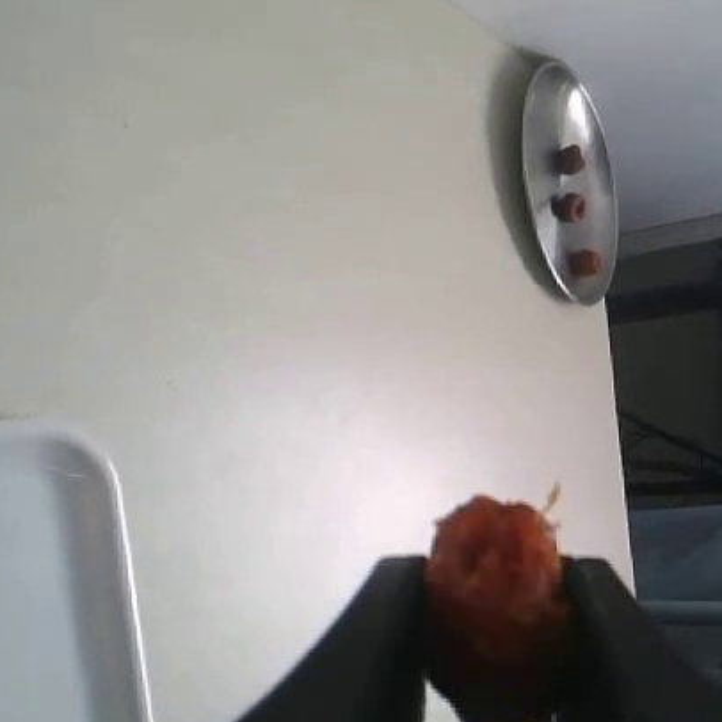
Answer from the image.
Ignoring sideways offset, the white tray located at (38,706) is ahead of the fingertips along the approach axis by 14 cm.
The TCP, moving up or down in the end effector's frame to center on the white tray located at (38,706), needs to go 14 cm down.
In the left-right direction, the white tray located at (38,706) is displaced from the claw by 16 cm to the left.
